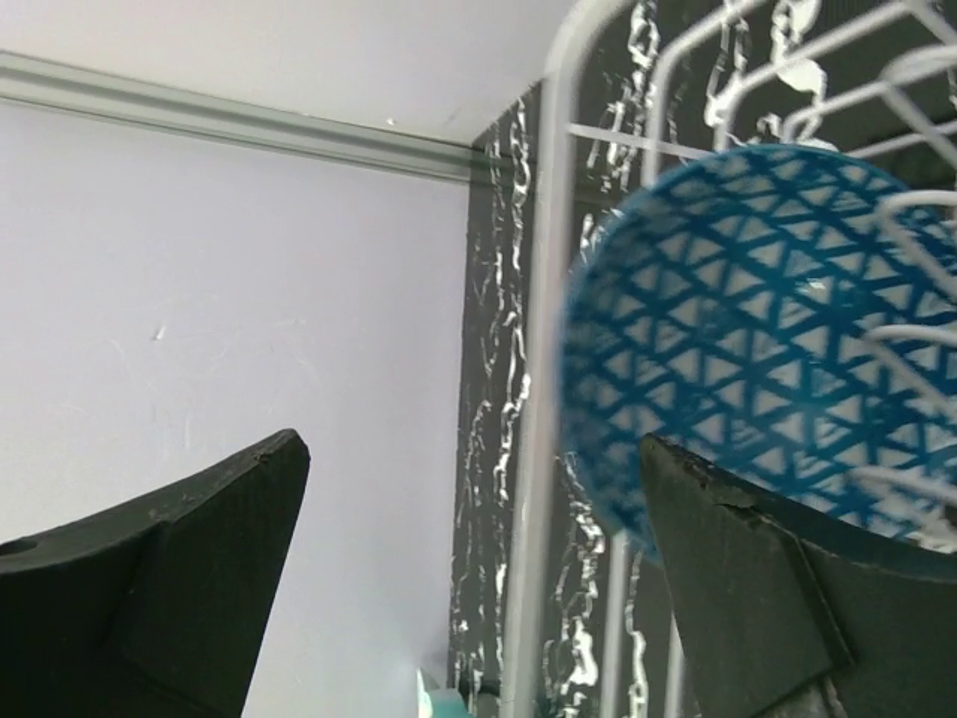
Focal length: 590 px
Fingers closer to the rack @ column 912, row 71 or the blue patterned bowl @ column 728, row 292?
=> blue patterned bowl
